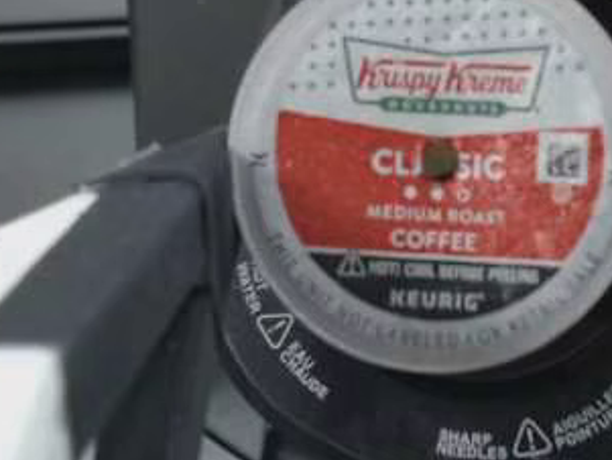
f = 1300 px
Question: Compare the depth of the capsule container at column 448, row 428 and the surface at column 525, row 19. Which is farther?
Answer: capsule container at column 448, row 428

Question: Quick one: depth of the surface at column 415, row 186 (centimetres)?
Answer: 11.8

Question: What's the distance from my viewpoint to the surface at column 179, row 3 (centimetres)?
Answer: 30.8

Question: Which is the far one, the surface at column 438, row 288 or the surface at column 33, row 357?
Answer: surface at column 438, row 288

Question: Let me know the depth of the surface at column 169, row 239. Measure in centimetres.
Answer: 9.4

Question: Could you tell me how far apart the surface at column 525, row 19 and the capsule container at column 448, row 428 really are (centimetres)?
Answer: 10.4

